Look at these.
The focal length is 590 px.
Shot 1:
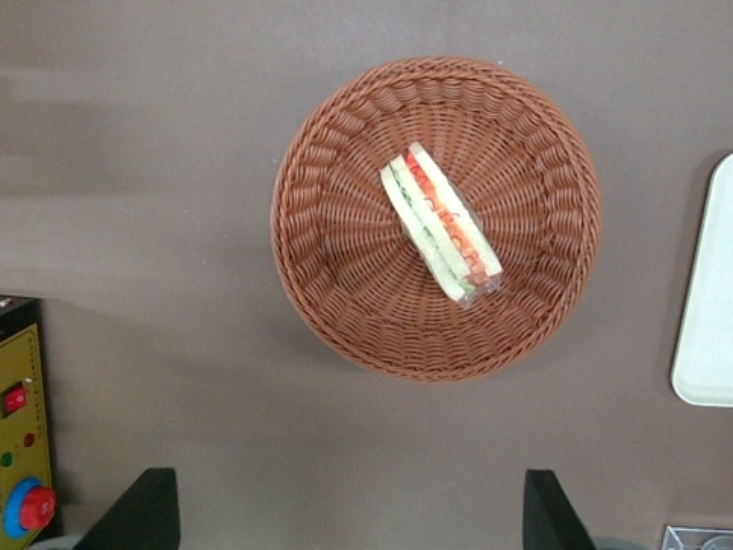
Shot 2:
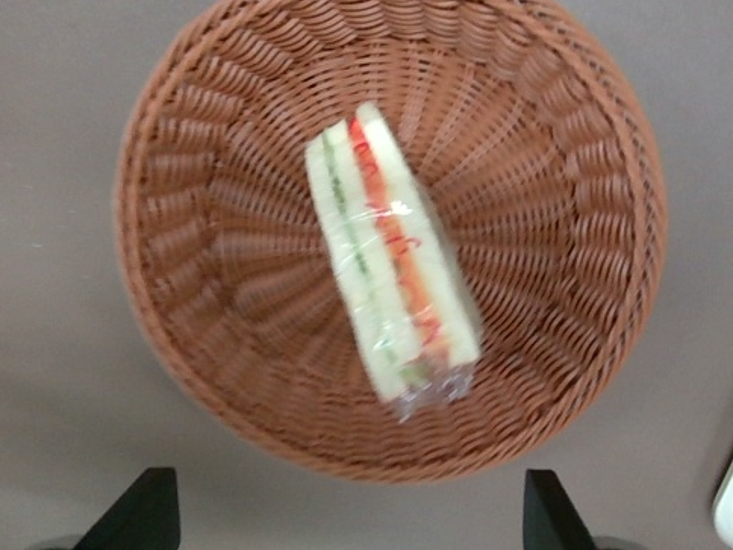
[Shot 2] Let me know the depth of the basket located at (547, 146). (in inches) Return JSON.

{"estimate_in": 12.8}

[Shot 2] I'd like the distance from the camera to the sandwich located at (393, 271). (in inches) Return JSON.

{"estimate_in": 10.6}

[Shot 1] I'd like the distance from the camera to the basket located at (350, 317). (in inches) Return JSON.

{"estimate_in": 22.7}

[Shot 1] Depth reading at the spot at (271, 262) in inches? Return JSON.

{"estimate_in": 23.4}

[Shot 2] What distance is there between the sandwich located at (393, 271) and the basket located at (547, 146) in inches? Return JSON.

{"estimate_in": 5.0}

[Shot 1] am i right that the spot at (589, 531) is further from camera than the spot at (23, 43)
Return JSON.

{"estimate": true}

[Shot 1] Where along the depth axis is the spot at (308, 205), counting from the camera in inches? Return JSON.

{"estimate_in": 21.7}

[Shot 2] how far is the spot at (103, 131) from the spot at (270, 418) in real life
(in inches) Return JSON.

{"estimate_in": 7.9}

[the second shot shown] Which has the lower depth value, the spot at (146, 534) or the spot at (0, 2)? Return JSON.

{"estimate": "spot at (146, 534)"}

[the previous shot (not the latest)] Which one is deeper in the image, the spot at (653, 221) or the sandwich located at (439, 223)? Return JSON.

{"estimate": "spot at (653, 221)"}

